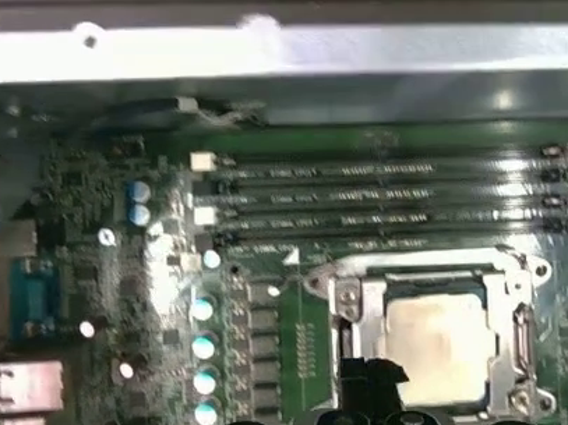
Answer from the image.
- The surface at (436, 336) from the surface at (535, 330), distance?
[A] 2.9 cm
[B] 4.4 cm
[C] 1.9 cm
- [B]
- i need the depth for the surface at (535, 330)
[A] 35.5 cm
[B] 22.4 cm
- [B]
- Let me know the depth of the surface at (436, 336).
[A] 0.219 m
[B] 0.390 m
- [A]
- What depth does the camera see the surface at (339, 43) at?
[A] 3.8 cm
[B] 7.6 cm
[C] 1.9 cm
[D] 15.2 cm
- [B]
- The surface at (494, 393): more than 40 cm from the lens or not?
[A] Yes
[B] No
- [B]
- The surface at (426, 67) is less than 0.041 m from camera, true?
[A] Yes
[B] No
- [B]
